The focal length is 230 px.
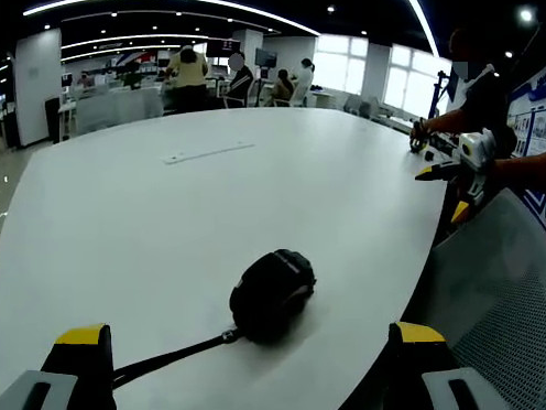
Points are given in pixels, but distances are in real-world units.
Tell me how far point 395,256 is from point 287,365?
258 mm

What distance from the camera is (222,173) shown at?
0.53m

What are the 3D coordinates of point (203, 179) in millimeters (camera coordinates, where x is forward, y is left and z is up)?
(495, 153, 57)

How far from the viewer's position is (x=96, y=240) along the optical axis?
11.54 inches

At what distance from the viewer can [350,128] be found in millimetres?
1168

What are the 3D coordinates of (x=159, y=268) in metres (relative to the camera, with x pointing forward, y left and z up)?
(0.276, 0.151, -0.084)

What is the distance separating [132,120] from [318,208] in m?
1.09

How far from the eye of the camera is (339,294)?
27.7 centimetres

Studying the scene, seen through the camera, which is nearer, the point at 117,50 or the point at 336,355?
the point at 336,355

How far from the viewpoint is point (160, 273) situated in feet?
0.88

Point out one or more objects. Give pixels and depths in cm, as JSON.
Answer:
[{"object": "tape measure", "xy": [272, 292], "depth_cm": 19.1}]

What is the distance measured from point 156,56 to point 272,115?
6.23m

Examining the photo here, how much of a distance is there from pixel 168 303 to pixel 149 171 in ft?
1.25

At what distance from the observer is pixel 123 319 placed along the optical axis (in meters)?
0.20

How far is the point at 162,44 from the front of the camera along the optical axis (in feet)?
17.29

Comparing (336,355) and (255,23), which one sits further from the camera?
(255,23)

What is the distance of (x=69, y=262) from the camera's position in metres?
0.24

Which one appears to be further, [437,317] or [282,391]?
[437,317]
